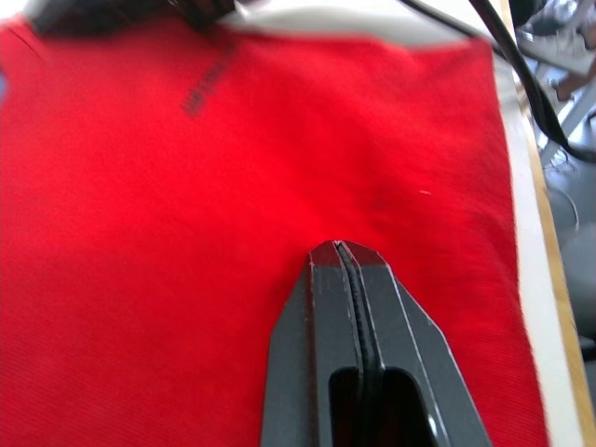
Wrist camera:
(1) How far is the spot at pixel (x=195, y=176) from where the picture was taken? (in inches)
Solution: about 4 in
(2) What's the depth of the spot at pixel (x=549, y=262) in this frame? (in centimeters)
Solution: about 11 cm
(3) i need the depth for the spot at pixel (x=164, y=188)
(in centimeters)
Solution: about 11 cm
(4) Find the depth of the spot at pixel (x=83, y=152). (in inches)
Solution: about 5 in
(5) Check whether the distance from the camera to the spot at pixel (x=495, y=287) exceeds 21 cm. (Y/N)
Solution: N
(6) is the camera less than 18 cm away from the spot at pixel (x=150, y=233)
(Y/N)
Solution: Y
